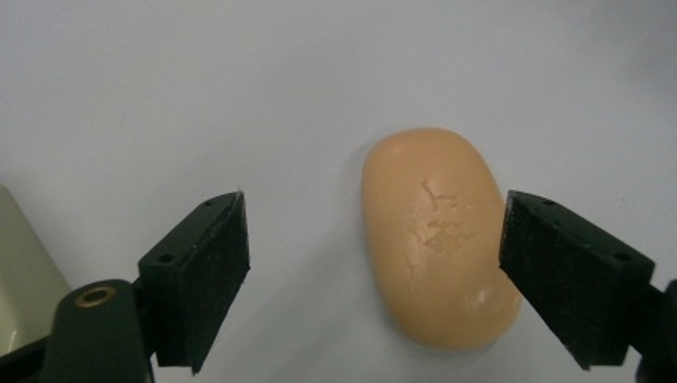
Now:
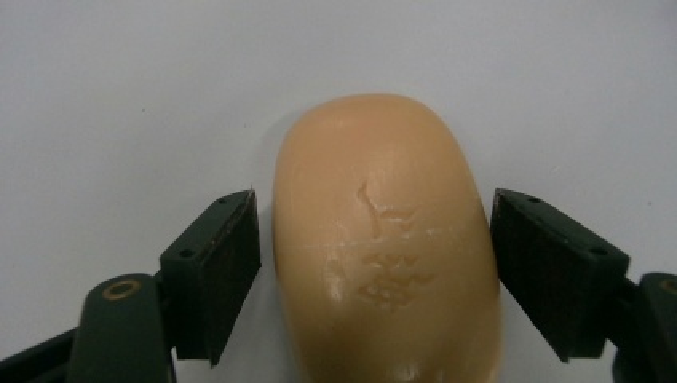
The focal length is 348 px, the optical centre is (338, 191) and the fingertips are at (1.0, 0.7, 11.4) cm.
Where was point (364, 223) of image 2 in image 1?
[426, 203]
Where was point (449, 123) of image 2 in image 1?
[474, 148]
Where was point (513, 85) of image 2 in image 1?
[518, 123]
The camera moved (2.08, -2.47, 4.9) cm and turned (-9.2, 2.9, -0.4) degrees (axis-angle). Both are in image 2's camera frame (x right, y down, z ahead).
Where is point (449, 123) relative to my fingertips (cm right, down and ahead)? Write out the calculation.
Match in image 1: (474, 148)
Lens distortion: small
With the camera's turn undone = (474, 148) rotated by (9.2, -2.9, 0.4) degrees = (459, 92)
Shift in y = 92 - 123 = -31 px
Pixels from centre = 92 - 191 = -99 px
Depth = (focal length × move down - pixels from centre × move ahead) / shift = (348 × (-2.47) - (-99) × 4.9) / (-31) = (-859.56 - (-485.1)) / (-31) = -374.46 / (-31) = 12.1 cm
Right of the camera = (x - centre x) × depth / focal length = (449 - 338) × 12.1 / 348 = 3.9 cm
Down from the camera = (y - centre y) × depth / focal length = (123 - 191) × 12.1 / 348 = -2.4 cm
From the fingertips = (right, down, depth) - fingertips = (3.9, -2.4, 12.1) - (1.0, 0.7, 11.4) = (2.9, -3.1, 0.7) cm
Would closing now pinch that exact spot? no
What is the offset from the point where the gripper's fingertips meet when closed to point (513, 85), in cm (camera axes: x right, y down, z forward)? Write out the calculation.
Match in image 1: (518, 123)
Lens distortion: small
With the camera's turn undone = (518, 123) rotated by (9.2, -2.9, 0.4) degrees = (504, 66)
Shift in y = 66 - 85 = -19 px
Pixels from centre = 66 - 191 = -125 px
Depth = (focal length × move down - pixels from centre × move ahead) / shift = (348 × (-2.47) - (-125) × 4.9) / (-19) = (-859.56 - (-612.5)) / (-19) = -247.06 / (-19) = 13.0 cm
Right of the camera = (x - centre x) × depth / focal length = (513 - 338) × 13.0 / 348 = 6.5 cm
Down from the camera = (y - centre y) × depth / focal length = (85 - 191) × 13.0 / 348 = -4.0 cm
From the fingertips = (right, down, depth) - fingertips = (6.5, -4.0, 13.0) - (1.0, 0.7, 11.4) = (5.5, -4.7, 1.6) cm
Would closing now pinch that exact spot? no
